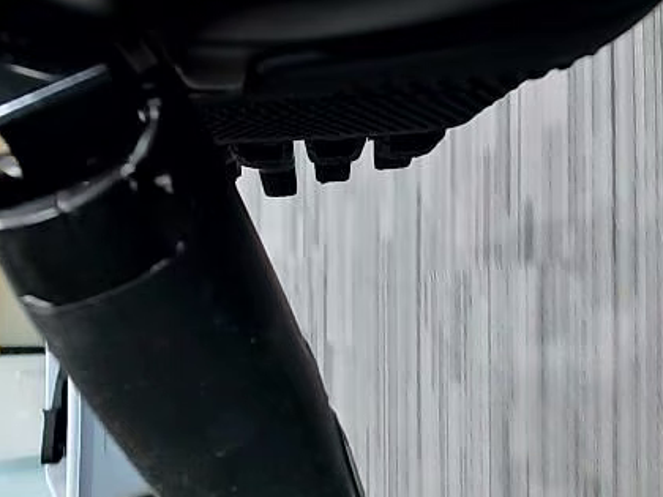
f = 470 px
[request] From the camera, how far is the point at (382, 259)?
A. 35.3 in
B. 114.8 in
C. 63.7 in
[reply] A
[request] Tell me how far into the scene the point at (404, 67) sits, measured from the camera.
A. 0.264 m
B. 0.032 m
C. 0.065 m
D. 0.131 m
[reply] C
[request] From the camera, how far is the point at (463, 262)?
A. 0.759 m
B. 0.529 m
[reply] A
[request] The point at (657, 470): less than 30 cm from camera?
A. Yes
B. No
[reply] B
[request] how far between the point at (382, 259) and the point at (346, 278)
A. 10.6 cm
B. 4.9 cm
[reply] A
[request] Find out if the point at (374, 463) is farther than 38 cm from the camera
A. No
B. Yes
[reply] B
